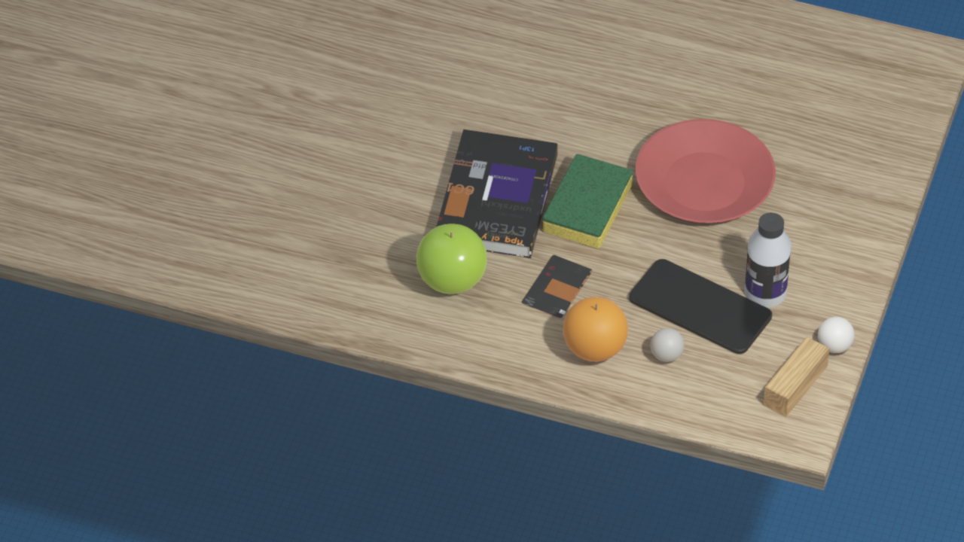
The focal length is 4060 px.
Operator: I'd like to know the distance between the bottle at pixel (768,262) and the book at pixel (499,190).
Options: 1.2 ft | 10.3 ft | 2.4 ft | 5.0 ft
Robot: 1.2 ft
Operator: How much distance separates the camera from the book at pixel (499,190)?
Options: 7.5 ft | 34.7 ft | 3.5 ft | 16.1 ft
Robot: 16.1 ft
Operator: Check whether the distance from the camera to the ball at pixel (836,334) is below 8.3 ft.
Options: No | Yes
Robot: No
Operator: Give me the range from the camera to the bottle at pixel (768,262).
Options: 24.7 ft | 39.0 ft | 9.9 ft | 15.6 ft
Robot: 15.6 ft
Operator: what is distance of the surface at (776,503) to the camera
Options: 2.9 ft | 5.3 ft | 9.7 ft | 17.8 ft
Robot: 17.8 ft
